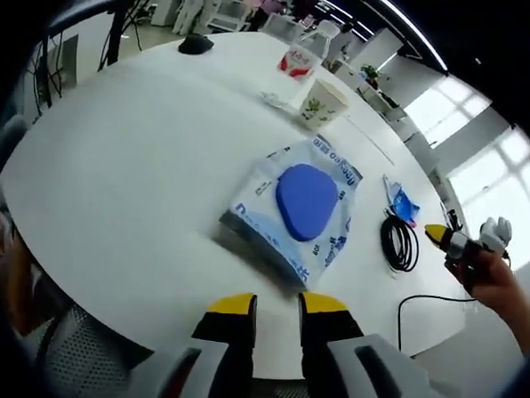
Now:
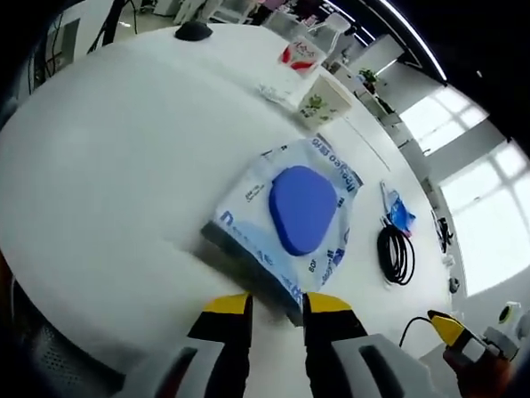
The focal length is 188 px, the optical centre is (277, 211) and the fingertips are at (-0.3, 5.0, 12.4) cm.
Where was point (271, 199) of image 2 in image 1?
[278, 194]
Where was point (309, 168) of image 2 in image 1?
[310, 166]
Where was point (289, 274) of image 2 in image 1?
[295, 256]
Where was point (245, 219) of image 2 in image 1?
[256, 210]
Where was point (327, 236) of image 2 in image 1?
[329, 225]
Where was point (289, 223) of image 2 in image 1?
[294, 214]
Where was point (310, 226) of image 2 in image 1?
[313, 216]
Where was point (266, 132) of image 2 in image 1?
[269, 135]
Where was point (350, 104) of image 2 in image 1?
[347, 105]
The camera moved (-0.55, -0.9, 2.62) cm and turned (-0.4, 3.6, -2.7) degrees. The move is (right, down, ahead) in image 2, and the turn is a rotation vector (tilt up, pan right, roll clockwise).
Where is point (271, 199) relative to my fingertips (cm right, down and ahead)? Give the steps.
Same point in image 1: (278, 194)
Lens distortion: small
Without the rotation = (278, 194) rotated by (0.4, -3.6, 2.7) degrees = (267, 192)
Shift in y = 192 - 199 = -7 px, too small to triangulate
Estimated depth ≈ 16.4 cm
Right of the camera = (x - centre x) · depth / focal length = (271 - 277) · 16.4 / 188 = -0.5 cm
Down from the camera = (y - centre y) · depth / focal length = (199 - 211) · 16.4 / 188 = -1.0 cm
From the fingertips = (right, down, depth) - fingertips = (-0.5, -1.0, 16.4) - (-0.3, 5.0, 12.4) = (-0.2, -6.0, 4.0) cm
Between the fingers? no
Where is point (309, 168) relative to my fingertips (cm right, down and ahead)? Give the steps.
Same point in image 1: (310, 166)
Lens distortion: small
Without the rotation = (310, 166) rotated by (0.4, -3.6, 2.7) degrees = (300, 166)
Shift in x = 300 - 309 = -9 px, too small to triangulate
Estimated depth ≈ 21.3 cm
Right of the camera = (x - centre x) · depth / focal length = (309 - 277) · 21.3 / 188 = 3.6 cm
Down from the camera = (y - centre y) · depth / focal length = (168 - 211) · 21.3 / 188 = -4.9 cm
From the fingertips = (right, down, depth) - fingertips = (3.6, -4.9, 21.3) - (-0.3, 5.0, 12.4) = (3.9, -9.9, 8.9) cm
Between the fingers? no
